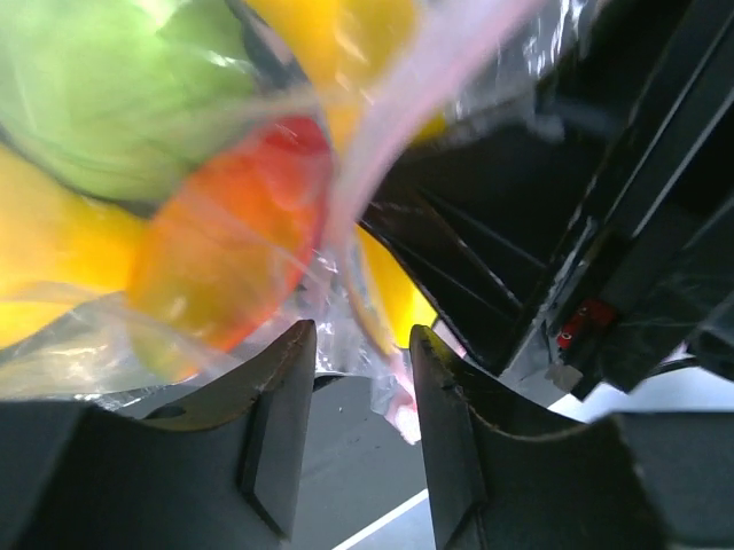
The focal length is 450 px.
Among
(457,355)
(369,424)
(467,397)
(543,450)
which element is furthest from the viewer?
(369,424)

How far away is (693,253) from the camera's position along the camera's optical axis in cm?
7.0

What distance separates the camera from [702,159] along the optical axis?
0.065 metres

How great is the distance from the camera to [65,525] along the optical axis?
3.3 cm

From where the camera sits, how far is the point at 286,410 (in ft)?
0.321

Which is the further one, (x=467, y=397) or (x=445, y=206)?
(x=445, y=206)

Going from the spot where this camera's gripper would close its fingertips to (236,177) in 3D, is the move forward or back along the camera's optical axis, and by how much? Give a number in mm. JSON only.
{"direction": "forward", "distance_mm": 20}

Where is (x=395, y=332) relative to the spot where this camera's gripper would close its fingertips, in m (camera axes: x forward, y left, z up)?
(0.029, -0.012, -0.002)

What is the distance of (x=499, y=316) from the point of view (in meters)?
0.116

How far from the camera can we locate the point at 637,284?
79 millimetres

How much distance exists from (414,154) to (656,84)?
2.41 inches

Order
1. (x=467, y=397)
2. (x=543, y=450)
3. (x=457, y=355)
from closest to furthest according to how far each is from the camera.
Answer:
1. (x=543, y=450)
2. (x=467, y=397)
3. (x=457, y=355)

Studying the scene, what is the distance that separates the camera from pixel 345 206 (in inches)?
5.95

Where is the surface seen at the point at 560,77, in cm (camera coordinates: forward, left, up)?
(7.2, -3.1, 3.3)

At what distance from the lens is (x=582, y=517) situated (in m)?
0.039

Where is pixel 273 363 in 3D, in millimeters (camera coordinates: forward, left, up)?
(104, 22, -20)

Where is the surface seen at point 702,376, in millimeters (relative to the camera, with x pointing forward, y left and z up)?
(484, -366, -107)

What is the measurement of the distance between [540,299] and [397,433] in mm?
244

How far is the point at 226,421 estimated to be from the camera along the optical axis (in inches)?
2.61

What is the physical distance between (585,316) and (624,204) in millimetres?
30

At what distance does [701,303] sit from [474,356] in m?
0.055

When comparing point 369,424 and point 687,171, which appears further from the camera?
point 369,424

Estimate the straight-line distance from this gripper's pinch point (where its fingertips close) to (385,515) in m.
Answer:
0.234

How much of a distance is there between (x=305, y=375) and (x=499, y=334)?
0.054 m

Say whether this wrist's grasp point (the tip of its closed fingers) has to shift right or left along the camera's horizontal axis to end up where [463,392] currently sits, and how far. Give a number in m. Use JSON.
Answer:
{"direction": "right", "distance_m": 0.021}

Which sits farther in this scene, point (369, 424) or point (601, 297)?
point (369, 424)
